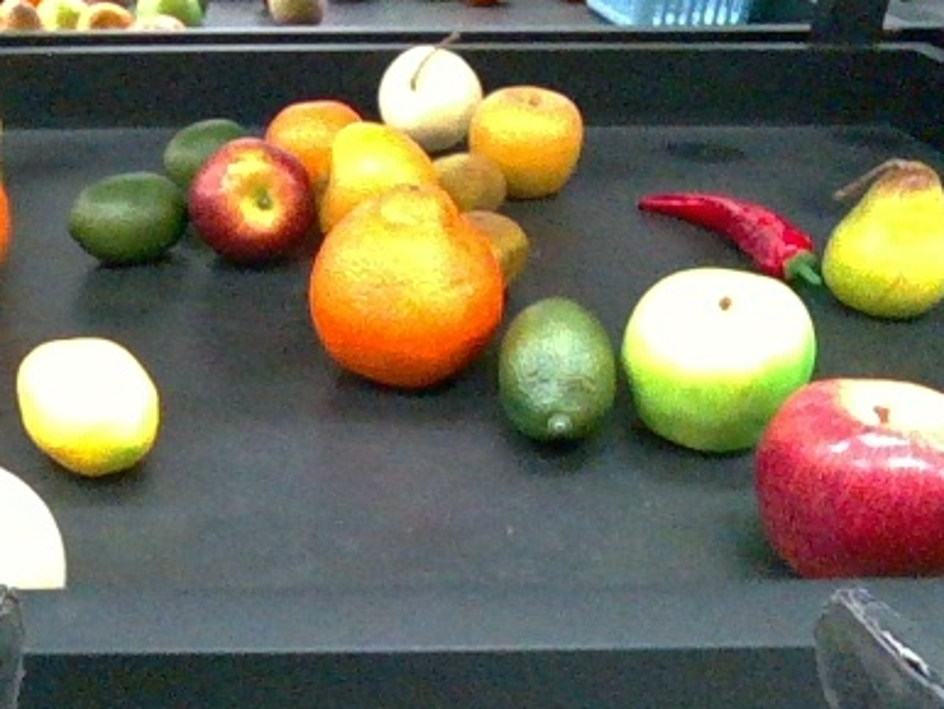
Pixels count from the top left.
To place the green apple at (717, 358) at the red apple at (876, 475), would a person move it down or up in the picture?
down
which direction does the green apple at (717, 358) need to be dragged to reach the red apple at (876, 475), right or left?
right
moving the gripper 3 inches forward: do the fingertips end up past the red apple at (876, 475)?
No
